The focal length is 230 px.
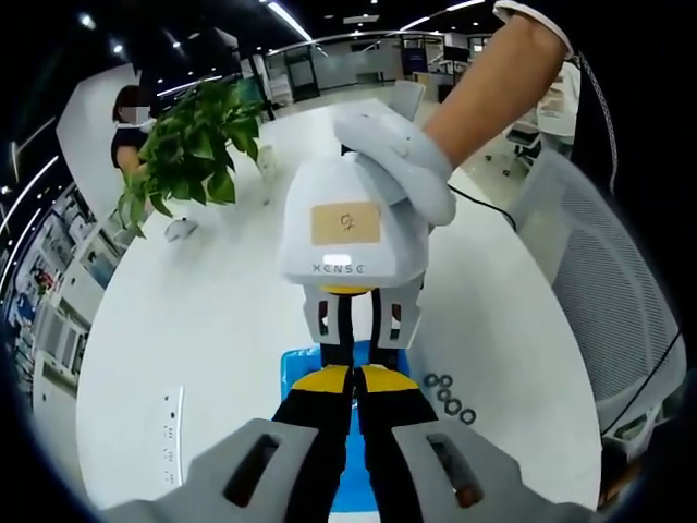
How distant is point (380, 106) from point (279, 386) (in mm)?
1331

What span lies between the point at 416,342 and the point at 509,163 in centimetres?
250.9

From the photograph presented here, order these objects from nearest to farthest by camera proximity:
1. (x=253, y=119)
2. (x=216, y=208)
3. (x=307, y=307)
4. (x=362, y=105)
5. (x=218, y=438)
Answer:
(x=307, y=307) → (x=218, y=438) → (x=253, y=119) → (x=216, y=208) → (x=362, y=105)

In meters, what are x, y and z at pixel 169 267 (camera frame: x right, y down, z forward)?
(-0.453, 0.012, 0.433)

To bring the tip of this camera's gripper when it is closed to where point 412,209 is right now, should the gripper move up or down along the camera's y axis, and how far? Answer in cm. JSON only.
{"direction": "up", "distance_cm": 8.1}

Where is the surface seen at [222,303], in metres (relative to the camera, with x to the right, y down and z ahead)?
(-0.218, 0.068, 0.336)

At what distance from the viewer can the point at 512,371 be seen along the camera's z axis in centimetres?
20.0

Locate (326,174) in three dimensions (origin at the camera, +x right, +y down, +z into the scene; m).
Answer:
(-0.011, -0.035, 0.088)

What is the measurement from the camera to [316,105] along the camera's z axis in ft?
13.023

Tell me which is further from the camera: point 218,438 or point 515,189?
point 515,189

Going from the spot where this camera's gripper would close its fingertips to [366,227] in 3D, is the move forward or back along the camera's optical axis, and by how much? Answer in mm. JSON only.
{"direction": "back", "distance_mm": 33}

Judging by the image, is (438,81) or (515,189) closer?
(515,189)

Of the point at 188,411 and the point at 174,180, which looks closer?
the point at 188,411

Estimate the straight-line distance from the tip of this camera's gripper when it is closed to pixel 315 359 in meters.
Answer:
0.121

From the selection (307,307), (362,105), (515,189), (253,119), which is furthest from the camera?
(515,189)

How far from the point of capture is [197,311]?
332mm

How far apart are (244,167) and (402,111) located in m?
0.746

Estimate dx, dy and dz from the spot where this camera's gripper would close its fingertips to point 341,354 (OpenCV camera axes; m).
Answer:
(-0.013, 0.010, 0.048)

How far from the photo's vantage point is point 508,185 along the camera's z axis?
162.0cm

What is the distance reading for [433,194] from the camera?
0.251 ft

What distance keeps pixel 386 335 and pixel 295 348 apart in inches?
6.34

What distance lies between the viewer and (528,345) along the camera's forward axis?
0.212m

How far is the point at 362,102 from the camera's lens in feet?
3.961

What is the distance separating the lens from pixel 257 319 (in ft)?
1.005

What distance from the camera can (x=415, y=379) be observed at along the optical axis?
0.224m

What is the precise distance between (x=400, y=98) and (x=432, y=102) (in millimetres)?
4080

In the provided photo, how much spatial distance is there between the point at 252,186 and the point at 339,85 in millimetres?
6225
